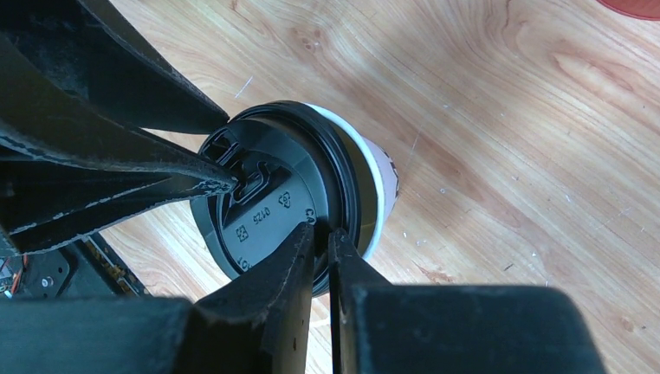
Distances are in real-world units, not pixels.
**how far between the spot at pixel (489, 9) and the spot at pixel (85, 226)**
Straight-line distance, the spot at pixel (489, 9) to the spot at pixel (85, 226): 24.8 centimetres.

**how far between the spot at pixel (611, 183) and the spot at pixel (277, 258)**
Straight-line distance, the spot at pixel (611, 183) to the spot at pixel (277, 258): 21.4 centimetres.

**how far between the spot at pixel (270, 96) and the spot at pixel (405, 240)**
Straight-line distance, the spot at pixel (270, 96) to the spot at pixel (405, 240): 15.0 centimetres.

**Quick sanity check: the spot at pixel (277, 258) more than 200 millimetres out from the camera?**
No.

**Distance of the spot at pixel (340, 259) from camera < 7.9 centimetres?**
No.

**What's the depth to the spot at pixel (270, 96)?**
In camera coordinates, the spot at pixel (270, 96) has a depth of 29.2 centimetres.

